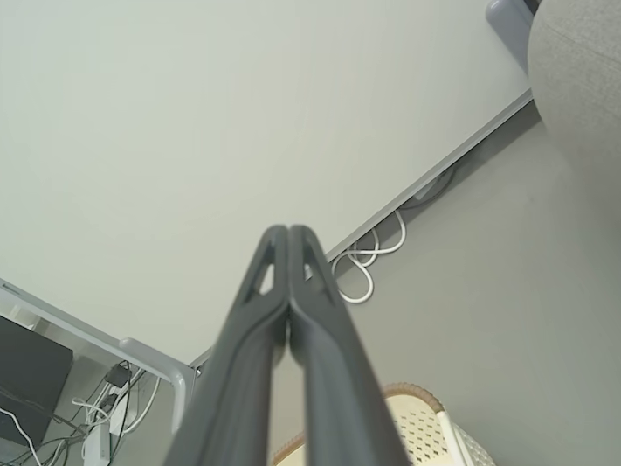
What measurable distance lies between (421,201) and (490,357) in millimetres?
362

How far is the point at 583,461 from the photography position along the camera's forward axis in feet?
1.487

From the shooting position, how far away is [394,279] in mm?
799

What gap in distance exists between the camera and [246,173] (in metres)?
0.735

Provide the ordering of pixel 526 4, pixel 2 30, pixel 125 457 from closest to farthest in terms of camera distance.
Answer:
1. pixel 2 30
2. pixel 526 4
3. pixel 125 457

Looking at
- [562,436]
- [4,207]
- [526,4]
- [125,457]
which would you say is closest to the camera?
[562,436]

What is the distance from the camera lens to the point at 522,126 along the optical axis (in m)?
0.779

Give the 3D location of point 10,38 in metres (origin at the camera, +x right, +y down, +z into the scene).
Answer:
(-0.429, -0.277, 0.569)

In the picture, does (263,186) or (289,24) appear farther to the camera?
(263,186)

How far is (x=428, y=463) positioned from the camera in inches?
20.78

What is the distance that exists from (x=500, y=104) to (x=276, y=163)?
1.267ft

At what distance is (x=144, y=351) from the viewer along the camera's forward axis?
0.962 meters

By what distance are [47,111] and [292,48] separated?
1.284ft

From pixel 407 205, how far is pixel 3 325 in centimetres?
205.6

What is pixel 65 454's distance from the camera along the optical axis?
1447mm

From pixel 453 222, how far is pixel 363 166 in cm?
19.1

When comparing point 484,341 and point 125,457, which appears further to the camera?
point 125,457

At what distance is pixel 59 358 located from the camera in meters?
2.132

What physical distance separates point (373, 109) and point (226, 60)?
0.244 meters

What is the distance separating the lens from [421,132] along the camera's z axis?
72.5cm

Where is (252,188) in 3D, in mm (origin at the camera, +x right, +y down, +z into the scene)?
(-104, -79, 753)

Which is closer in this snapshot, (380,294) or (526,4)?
(526,4)

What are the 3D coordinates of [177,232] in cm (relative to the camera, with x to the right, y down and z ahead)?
(-25.1, -0.2, 79.1)
